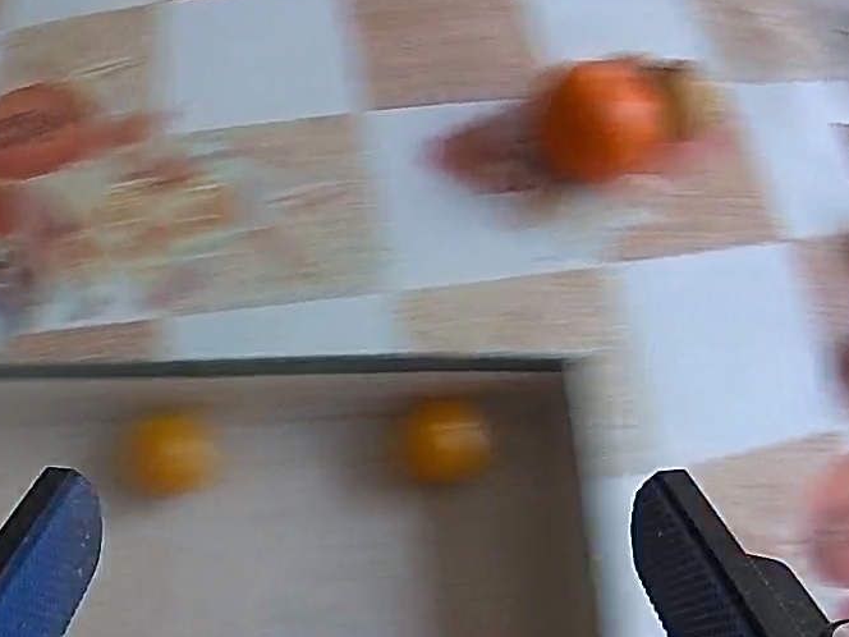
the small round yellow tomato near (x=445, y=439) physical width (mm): 22
